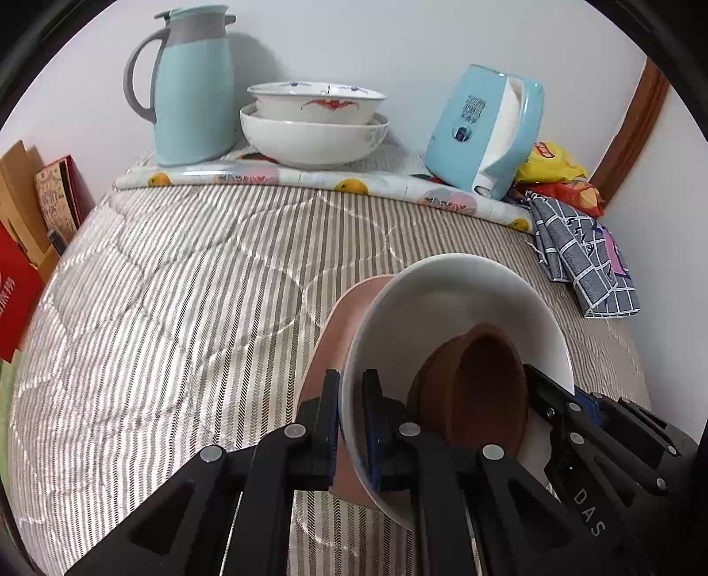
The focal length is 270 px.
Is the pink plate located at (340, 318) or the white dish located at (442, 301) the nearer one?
the white dish
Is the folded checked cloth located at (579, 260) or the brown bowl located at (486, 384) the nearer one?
the brown bowl
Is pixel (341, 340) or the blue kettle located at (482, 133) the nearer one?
pixel (341, 340)
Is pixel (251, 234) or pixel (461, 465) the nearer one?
pixel (461, 465)
